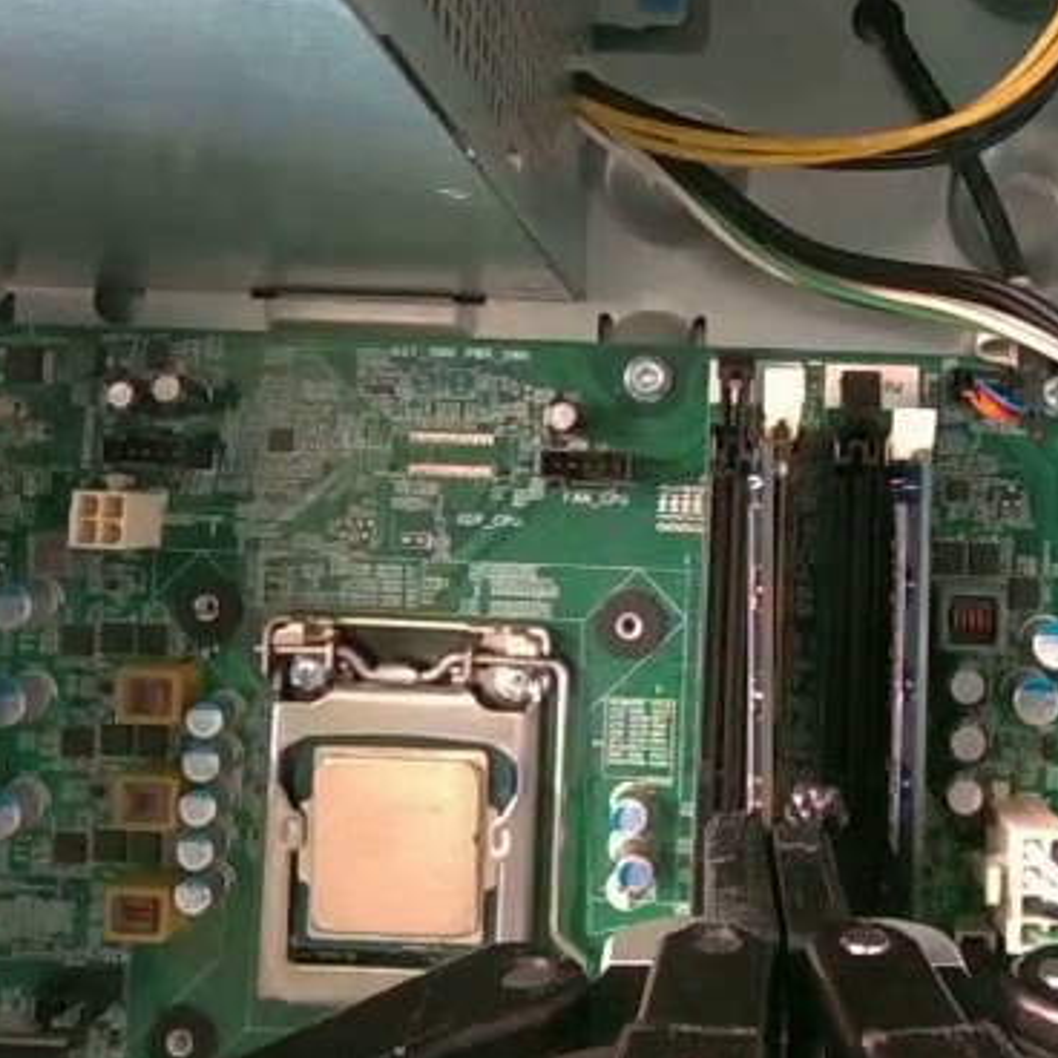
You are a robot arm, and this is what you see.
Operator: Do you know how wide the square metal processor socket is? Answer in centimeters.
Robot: 3.0 centimetres
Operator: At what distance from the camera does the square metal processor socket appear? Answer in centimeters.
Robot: 19.2 centimetres
